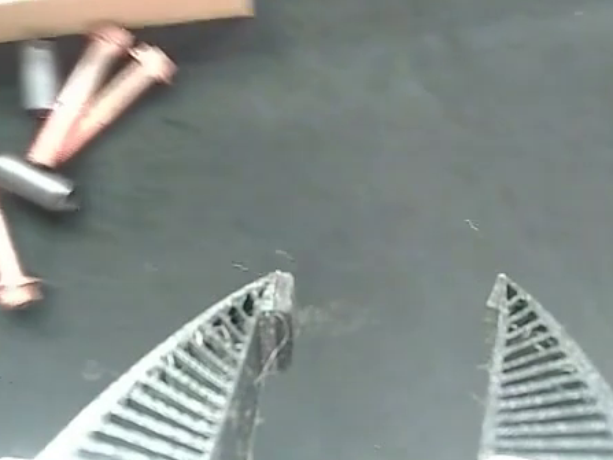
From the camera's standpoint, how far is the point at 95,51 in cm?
30.8

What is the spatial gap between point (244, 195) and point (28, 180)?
0.103m

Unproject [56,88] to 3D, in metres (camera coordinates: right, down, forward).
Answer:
(-0.124, -0.070, 0.309)

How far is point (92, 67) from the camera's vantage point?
308 mm

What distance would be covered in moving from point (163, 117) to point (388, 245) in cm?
13.0

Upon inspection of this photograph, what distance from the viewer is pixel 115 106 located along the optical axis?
31.0 cm

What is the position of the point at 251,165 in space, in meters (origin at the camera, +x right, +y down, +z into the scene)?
(-0.027, -0.032, 0.310)

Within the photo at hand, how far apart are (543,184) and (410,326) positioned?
95 millimetres

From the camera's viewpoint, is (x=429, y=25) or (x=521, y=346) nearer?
(x=521, y=346)

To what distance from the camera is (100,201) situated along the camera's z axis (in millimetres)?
311

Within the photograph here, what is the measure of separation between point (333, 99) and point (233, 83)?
0.171 feet

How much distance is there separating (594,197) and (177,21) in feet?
0.746

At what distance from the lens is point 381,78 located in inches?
12.37

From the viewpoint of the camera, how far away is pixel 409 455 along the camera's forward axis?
288 millimetres

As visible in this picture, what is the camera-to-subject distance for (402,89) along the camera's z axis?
31.3 centimetres

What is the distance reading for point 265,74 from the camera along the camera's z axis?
0.316m

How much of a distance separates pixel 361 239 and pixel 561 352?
0.202 m

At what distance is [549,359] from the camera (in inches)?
4.01

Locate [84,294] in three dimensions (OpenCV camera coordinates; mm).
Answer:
(-107, 31, 305)

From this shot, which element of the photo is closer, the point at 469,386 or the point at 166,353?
the point at 166,353

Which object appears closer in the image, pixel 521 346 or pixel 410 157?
pixel 521 346
